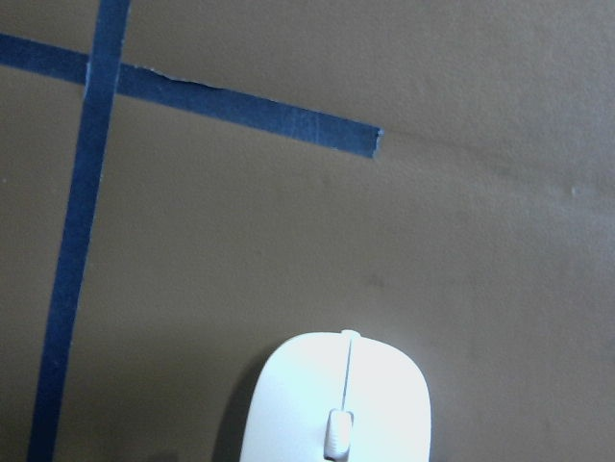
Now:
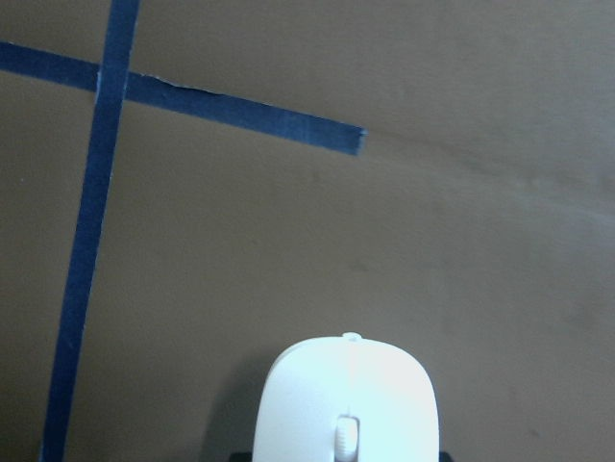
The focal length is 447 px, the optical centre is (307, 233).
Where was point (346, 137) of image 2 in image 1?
[361, 137]
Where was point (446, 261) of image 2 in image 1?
[470, 276]
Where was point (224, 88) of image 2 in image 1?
[226, 81]
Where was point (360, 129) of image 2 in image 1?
[377, 129]
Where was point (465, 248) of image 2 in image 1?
[492, 263]
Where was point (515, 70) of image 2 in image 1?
[552, 64]
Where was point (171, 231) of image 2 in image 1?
[166, 239]
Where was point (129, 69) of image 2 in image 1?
[121, 60]
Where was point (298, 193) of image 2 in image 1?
[306, 199]
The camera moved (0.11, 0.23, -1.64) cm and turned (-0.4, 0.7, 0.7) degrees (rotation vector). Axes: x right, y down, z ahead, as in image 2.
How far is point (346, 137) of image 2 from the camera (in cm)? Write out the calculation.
In image 1: (361, 137)
Lens distortion: small
With the camera's turn undone = (361, 137) rotated by (0.4, -0.7, -0.7) degrees = (354, 133)
Disparity in x = 354 - 346 = 8 px, too small to triangulate
Estimated depth ~ 16.1 cm
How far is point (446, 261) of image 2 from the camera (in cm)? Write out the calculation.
In image 1: (470, 276)
Lens distortion: small
With the camera's turn undone = (470, 276) rotated by (0.4, -0.7, -0.7) degrees = (464, 271)
Disparity in x = 464 - 446 = 18 px
Pixels from centre = 464 - 307 = 157 px
Depth = (focal length * move right - pixels from centre * move ahead) / disparity = (447 * 0.11 - 157 * (-1.64)) / 18 = (49.17 - (-257.48)) / 18 = 306.65 / 18 = 17.0 cm
